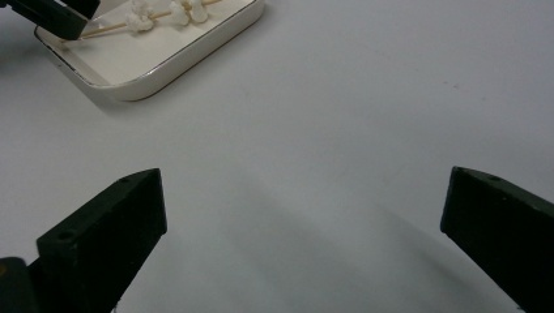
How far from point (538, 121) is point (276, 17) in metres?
0.176

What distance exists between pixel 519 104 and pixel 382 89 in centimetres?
6.5

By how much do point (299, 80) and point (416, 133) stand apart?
7.3cm

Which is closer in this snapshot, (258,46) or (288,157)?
(288,157)

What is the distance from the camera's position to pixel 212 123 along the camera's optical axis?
162mm

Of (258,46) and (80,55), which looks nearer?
(258,46)

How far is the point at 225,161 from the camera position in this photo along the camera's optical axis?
5.73 inches

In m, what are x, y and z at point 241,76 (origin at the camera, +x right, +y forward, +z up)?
(-0.023, 0.183, 0.052)

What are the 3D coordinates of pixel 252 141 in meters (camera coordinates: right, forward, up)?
(-0.012, 0.150, 0.008)

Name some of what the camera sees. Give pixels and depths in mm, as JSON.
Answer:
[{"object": "white square tray", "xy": [124, 72], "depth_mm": 200}, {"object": "wooden skewer", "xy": [105, 28], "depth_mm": 239}]

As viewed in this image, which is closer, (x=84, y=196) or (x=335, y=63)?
(x=84, y=196)

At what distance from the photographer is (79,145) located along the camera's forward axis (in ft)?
0.547

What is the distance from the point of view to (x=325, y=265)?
109mm

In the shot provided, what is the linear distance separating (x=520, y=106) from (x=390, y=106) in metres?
0.061

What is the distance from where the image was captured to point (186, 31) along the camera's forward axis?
0.219 meters

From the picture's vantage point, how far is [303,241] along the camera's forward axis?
4.55 inches

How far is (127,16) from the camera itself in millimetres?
231

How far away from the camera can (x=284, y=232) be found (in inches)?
4.69
